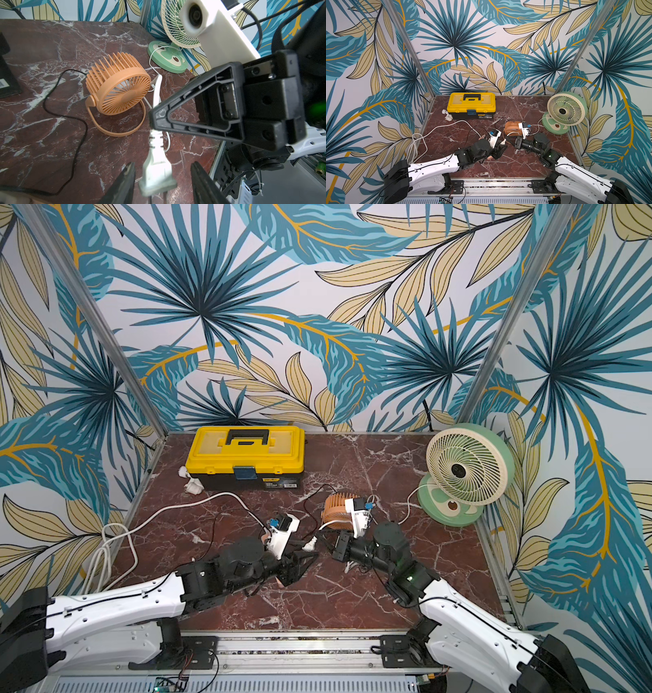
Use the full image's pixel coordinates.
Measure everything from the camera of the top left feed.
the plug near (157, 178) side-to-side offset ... 0.4cm left
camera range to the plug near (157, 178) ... 8.3cm
